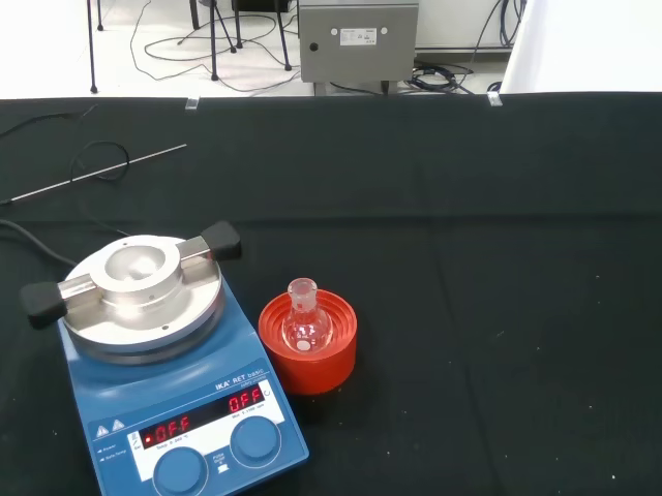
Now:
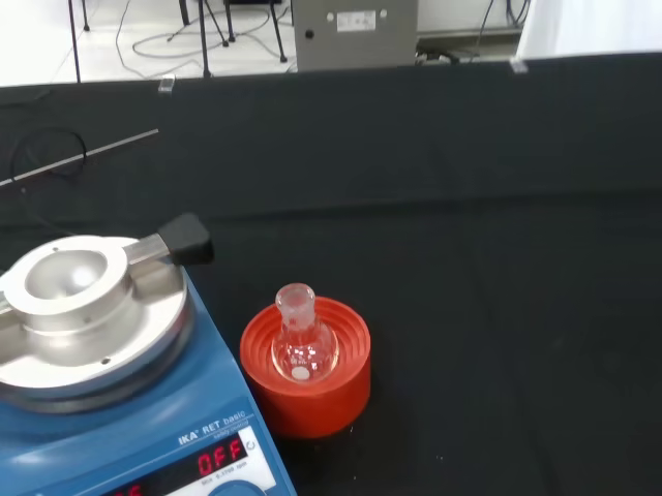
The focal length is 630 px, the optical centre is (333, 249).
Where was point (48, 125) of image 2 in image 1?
[92, 135]
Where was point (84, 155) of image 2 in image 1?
[127, 163]
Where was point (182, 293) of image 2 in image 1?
[218, 282]
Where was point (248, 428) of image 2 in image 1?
[265, 381]
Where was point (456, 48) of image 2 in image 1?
[452, 63]
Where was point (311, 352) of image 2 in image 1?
[312, 331]
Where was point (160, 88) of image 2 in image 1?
[187, 106]
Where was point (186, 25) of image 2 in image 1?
[196, 29]
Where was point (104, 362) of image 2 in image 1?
[164, 328]
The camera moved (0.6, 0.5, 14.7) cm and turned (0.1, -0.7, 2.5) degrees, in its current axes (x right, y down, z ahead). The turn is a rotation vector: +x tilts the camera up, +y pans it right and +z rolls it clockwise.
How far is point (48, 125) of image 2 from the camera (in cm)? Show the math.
Match in image 1: (92, 135)
Lens distortion: small
With the camera's turn undone = (92, 135) rotated by (-0.1, 0.7, -2.5) degrees = (96, 147)
Shift in x = 96 - 48 = 48 px
Pixels from centre = 96 - 333 = -237 px
Depth = (focal length * move right - pixels from centre * move ahead) / shift = (630 * 0.6 - (-237) * 14.7) / 48 = (378 - (-3483.9)) / 48 = 3861.9 / 48 = 80.5 cm
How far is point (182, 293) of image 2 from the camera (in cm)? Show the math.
Match in image 1: (218, 282)
Lens distortion: small
With the camera's turn undone = (218, 282) rotated by (-0.1, 0.7, -2.5) degrees = (227, 288)
Shift in x = 227 - 182 = 45 px
Pixels from centre = 227 - 333 = -106 px
Depth = (focal length * move right - pixels from centre * move ahead) / shift = (630 * 0.6 - (-106) * 14.7) / 45 = (378 - (-1558.2)) / 45 = 1936.2 / 45 = 43.0 cm
